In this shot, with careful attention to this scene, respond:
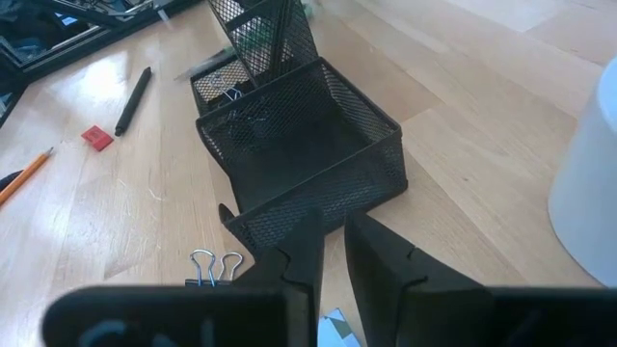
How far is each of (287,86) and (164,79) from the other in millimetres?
259

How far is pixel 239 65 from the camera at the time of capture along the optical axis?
1.024 feet

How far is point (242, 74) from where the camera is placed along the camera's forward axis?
1.044 ft

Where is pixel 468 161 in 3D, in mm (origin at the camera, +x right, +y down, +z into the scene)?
(101, -8, 197)

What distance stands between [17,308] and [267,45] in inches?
10.83

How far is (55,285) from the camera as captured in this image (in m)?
0.24

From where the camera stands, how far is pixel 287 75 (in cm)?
23.7

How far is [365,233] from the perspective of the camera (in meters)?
0.09

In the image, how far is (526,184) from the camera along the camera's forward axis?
17.5cm

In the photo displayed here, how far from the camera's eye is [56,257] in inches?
10.11

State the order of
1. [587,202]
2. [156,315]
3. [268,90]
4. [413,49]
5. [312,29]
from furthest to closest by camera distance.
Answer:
[312,29]
[413,49]
[268,90]
[587,202]
[156,315]

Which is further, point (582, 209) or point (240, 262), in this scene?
point (240, 262)

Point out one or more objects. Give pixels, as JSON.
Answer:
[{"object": "binder clip", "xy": [231, 94]}]

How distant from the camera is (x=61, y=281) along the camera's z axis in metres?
0.24

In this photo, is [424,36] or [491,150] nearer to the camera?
[491,150]

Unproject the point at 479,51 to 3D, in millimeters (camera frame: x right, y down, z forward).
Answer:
(144, -103, 261)

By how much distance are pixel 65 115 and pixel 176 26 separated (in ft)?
0.78

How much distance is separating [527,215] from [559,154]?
48 mm
